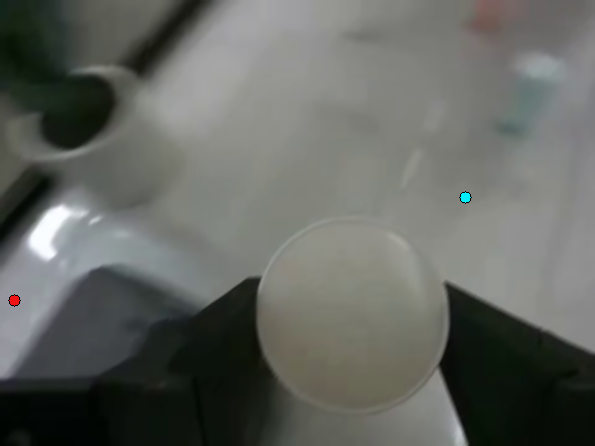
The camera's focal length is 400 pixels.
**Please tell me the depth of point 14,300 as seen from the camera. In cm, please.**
33.1 cm

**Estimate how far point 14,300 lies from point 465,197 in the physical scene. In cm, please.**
37.2 cm

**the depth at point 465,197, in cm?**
31.1 cm

